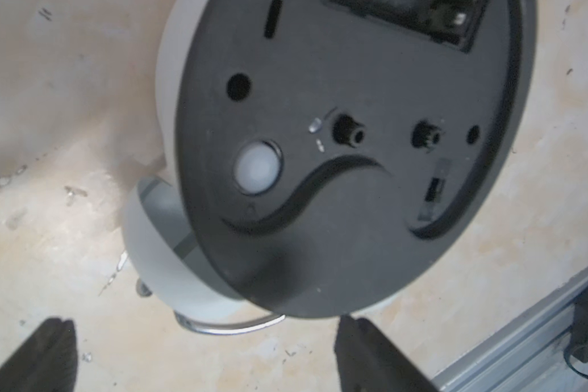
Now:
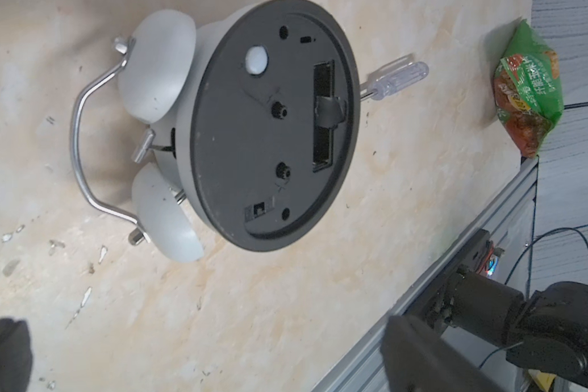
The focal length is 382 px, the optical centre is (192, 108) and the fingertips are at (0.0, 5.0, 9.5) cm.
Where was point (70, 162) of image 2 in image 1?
[82, 77]
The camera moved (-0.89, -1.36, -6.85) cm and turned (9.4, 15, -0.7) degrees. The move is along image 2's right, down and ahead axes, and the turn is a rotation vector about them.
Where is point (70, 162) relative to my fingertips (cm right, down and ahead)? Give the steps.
Same point in image 1: (82, 77)
Lens distortion: small
Corrected for the turn = (82, 77) rotated by (-9.4, -15, 0.7) degrees = (-38, 138)
Parallax in x = -38 - 70 = -108 px
Pixels from centre = -38 - 192 = -230 px
Depth = (focal length * move right - pixels from centre * move ahead) / parallax = (382 * (-0.89) - (-230) * (-6.85)) / (-108) = (-339.98 - 1575.5) / (-108) = -1915.48 / (-108) = 17.7 cm
Right of the camera = (x - centre x) * depth / focal length = (70 - 192) * 17.7 / 382 = -5.7 cm
Down from the camera = (y - centre y) * depth / focal length = (162 - 108) * 17.7 / 382 = 2.5 cm
Offset = (right, down, depth) - fingertips = (-5.7, 2.5, 17.7) - (0.0, 5.0, 9.5) = (-5.7, -2.5, 8.2) cm
Would the fingertips close on that exact spot? no
